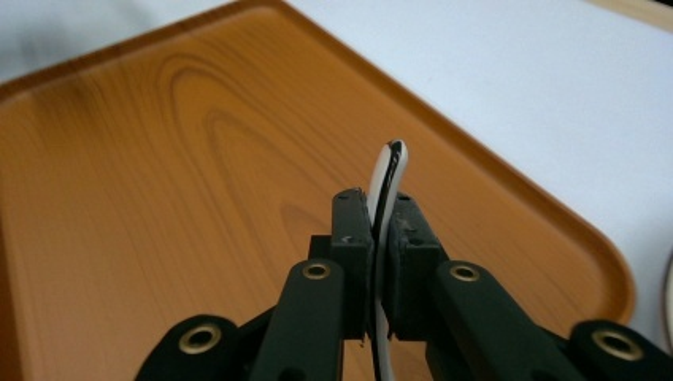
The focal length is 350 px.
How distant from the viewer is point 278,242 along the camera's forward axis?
0.191 m

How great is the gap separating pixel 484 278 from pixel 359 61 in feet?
0.780

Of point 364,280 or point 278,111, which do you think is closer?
point 364,280

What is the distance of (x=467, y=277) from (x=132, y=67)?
0.329 m

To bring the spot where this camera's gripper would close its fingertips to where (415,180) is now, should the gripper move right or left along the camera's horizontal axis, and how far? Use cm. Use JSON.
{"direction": "right", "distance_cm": 3.9}

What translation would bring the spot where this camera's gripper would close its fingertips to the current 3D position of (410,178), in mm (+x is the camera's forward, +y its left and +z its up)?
(99, -37, 14)

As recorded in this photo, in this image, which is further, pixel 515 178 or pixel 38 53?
pixel 38 53

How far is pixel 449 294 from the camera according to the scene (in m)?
0.063

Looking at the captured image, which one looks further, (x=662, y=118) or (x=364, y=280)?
(x=662, y=118)

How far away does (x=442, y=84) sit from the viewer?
0.266m

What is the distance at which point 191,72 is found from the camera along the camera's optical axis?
28.8 centimetres

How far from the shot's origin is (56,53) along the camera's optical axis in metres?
0.320

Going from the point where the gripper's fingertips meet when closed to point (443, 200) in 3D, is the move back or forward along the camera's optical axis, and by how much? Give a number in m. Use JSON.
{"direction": "forward", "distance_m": 0.088}

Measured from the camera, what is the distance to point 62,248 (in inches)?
7.71

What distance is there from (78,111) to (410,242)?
0.297 metres

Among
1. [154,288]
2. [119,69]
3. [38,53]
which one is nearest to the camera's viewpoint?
[154,288]

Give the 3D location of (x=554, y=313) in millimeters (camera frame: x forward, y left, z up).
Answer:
(161, -103, -58)

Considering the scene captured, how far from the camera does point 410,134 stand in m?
0.233

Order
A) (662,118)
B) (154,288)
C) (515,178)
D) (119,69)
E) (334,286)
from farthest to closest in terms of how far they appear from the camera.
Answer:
1. (119,69)
2. (662,118)
3. (515,178)
4. (154,288)
5. (334,286)

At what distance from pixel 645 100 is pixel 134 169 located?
1.178ft

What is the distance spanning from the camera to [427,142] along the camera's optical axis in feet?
0.746

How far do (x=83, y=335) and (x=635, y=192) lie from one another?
308 mm

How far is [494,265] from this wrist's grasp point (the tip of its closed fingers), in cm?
10.2

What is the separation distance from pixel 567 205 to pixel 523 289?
0.065 metres

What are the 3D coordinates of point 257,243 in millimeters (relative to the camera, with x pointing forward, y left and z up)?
(191, 43, -30)

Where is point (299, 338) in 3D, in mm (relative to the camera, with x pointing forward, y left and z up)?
(52, 6, -23)

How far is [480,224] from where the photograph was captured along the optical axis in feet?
0.624
